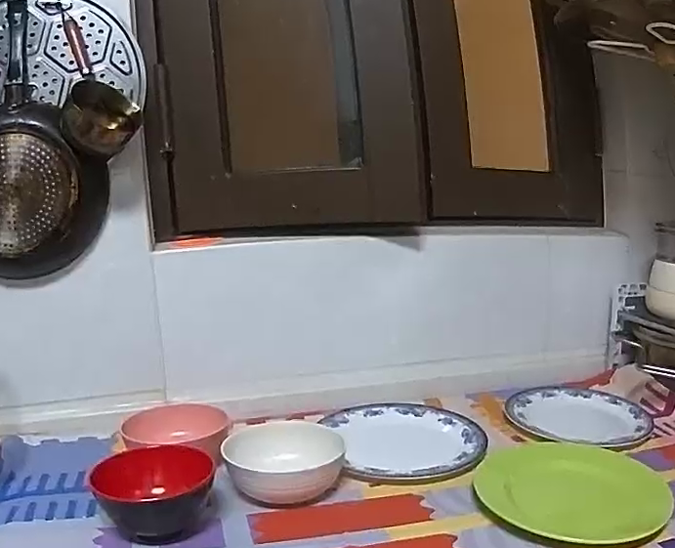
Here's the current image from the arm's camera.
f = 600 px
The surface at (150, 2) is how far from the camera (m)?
roughly 0.752 metres
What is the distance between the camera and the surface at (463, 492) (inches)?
roughly 22.9 inches
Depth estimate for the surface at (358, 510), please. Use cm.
roughly 55.2 centimetres
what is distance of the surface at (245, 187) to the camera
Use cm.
roughly 79.0 centimetres
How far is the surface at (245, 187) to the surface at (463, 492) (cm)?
roughly 46.8 centimetres
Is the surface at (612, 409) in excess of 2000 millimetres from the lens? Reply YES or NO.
NO
